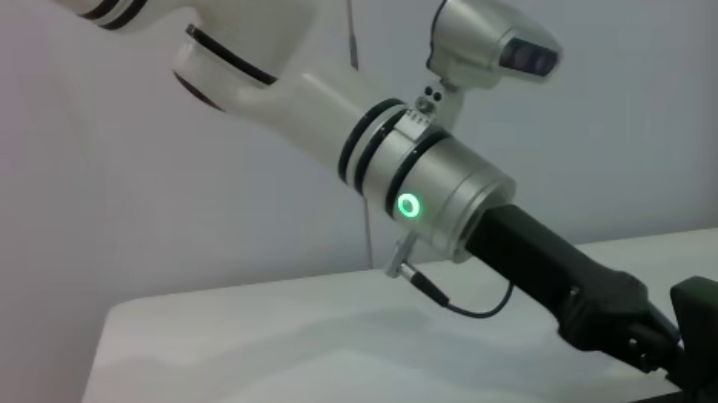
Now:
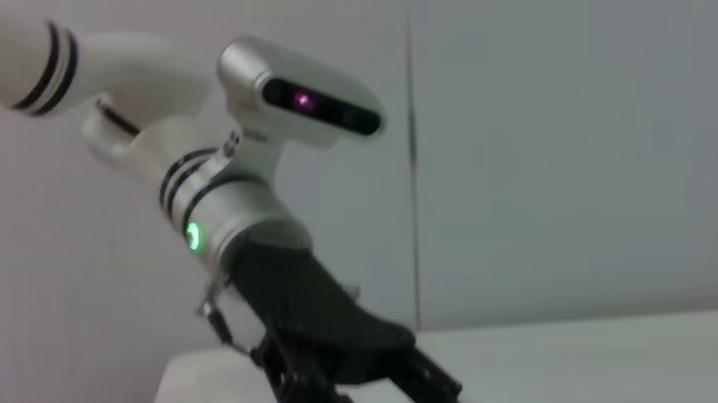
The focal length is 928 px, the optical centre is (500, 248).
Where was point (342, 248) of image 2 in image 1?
[288, 185]
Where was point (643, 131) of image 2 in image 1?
[593, 52]
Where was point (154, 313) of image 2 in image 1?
[92, 260]
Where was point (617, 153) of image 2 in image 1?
[567, 75]
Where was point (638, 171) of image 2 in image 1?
[590, 94]
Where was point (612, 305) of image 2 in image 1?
[569, 233]
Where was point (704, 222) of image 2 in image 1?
[658, 144]
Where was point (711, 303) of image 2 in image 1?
[667, 227]
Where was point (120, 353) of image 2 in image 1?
[59, 304]
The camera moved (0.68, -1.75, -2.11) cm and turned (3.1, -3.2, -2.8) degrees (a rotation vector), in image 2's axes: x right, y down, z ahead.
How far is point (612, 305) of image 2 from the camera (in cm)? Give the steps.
Match in image 1: (569, 233)
Lens distortion: small
Without the rotation = (569, 233) rotated by (-3.1, 3.2, 2.8) degrees = (621, 288)
Parallax in y = 288 - 305 = -17 px
Pixels from centre = 288 - 248 = 40 px
Depth = (focal length * move down - pixels from centre * move ahead) / parallax = (928 * (-1.75) - 40 * (-2.11)) / (-17) = (-1624 - (-84.4)) / (-17) = -1539.6 / (-17) = 90.6 cm
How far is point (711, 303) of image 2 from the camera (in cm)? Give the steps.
Match in image 1: (667, 227)
Lens distortion: small
Without the rotation = (667, 227) rotated by (-3.1, 3.2, 2.8) degrees = (721, 287)
Parallax in y = 287 - 303 = -16 px
Pixels from centre = 287 - 248 = 39 px
Depth = (focal length * move down - pixels from centre * move ahead) / parallax = (928 * (-1.75) - 39 * (-2.11)) / (-16) = (-1624 - (-82.29)) / (-16) = -1541.71 / (-16) = 96.4 cm
